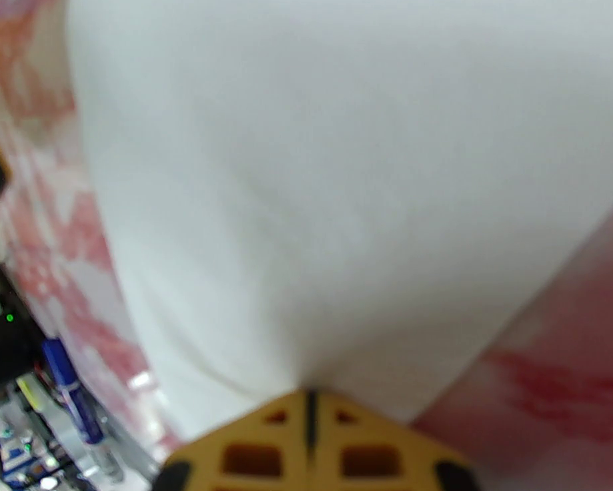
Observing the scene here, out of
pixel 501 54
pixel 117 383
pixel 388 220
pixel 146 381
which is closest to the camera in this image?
pixel 501 54

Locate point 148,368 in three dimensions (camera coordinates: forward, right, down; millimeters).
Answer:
(162, -62, 49)

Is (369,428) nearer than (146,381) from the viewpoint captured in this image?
Yes

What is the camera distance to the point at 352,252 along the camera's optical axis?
0.075m

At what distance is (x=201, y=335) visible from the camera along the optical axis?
0.394 feet

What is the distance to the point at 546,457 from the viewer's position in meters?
0.065

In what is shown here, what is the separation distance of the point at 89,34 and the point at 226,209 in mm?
71

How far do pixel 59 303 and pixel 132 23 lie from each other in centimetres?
18.9

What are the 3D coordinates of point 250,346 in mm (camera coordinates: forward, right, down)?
(106, -14, 25)

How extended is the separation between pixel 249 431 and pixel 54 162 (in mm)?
137

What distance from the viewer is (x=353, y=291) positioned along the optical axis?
78 millimetres

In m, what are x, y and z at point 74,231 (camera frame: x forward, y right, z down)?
(0.162, -0.094, -0.003)

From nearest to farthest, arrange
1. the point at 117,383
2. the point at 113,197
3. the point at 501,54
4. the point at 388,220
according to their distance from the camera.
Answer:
the point at 501,54 < the point at 388,220 < the point at 113,197 < the point at 117,383

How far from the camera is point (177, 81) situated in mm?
87

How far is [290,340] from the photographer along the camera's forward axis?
0.310ft

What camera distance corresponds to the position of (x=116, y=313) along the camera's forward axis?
16.1 cm

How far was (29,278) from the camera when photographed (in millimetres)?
269

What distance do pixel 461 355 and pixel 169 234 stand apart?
7.6 cm

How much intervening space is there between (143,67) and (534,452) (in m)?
0.116

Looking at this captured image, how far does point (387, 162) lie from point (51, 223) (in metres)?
0.176

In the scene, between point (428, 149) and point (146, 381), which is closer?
point (428, 149)

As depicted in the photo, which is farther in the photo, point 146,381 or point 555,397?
point 146,381

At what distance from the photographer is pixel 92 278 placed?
0.547 feet
